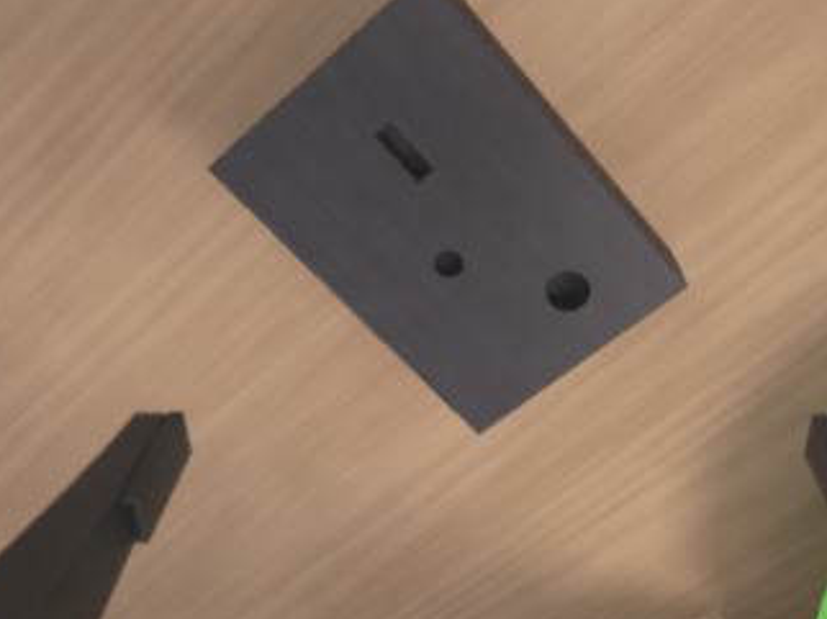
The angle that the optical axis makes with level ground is 63°.
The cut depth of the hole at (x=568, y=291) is 0.7 cm.
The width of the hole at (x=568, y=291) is 1.0 cm.
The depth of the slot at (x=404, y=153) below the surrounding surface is 0.7 cm.
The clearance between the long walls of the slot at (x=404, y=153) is 0.4 cm.
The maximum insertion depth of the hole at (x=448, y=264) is 0.5 cm.
